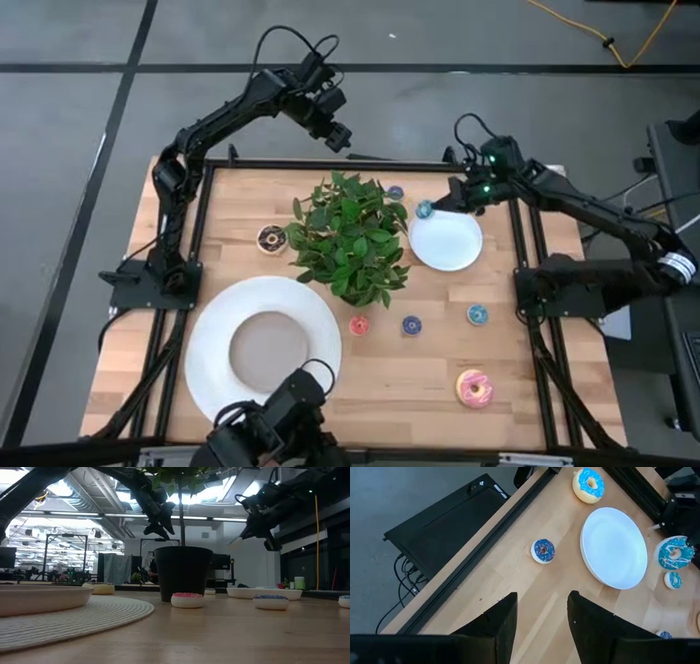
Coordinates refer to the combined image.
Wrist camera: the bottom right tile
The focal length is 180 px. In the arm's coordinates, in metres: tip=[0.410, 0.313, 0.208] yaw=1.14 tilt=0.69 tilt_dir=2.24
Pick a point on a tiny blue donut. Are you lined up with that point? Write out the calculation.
Tiny blue donut: pixel (542, 551)
Where the gripper would land if lowered vertically: (489, 608)
Error right in the picture: about 0.094 m
Error up in the picture: about 0.109 m
Picture right, in the arm's axes = (cos(yaw), sin(yaw)) = (cos(1.14), sin(1.14)) = (0.418, 0.909)
Picture up, in the arm's axes = (-sin(yaw), cos(yaw)) = (-0.909, 0.418)
Move = error right * picture right + error up * picture up = 0.094 * (0.418, 0.909) + 0.109 * (-0.909, 0.418) = (-0.060, 0.131) m
Goal = tip + move = (0.410, 0.313) + (-0.060, 0.131) = (0.350, 0.444) m
Length of the move = sqrt((-0.060)^2 + 0.131^2) = 0.144 m
Lined up (within 0.02 m)? 0.144 >= 0.02, so no
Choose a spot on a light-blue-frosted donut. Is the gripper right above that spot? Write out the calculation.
Light-blue-frosted donut: pixel (589, 483)
Where the gripper would land if lowered vertically: (489, 608)
Error right in the picture: about 0.214 m
Error up in the picture: about 0.290 m
Picture right, in the arm's axes = (cos(yaw), sin(yaw)) = (cos(1.14), sin(1.14)) = (0.418, 0.909)
Picture up, in the arm's axes = (-sin(yaw), cos(yaw)) = (-0.909, 0.418)
Move = error right * picture right + error up * picture up = 0.214 * (0.418, 0.909) + 0.290 * (-0.909, 0.418) = (-0.174, 0.316) m
Goal = tip + move = (0.410, 0.313) + (-0.174, 0.316) = (0.236, 0.629) m
Length of the move = sqrt((-0.174)^2 + 0.316^2) = 0.361 m
Lined up (within 0.02 m)? 0.361 >= 0.02, so no
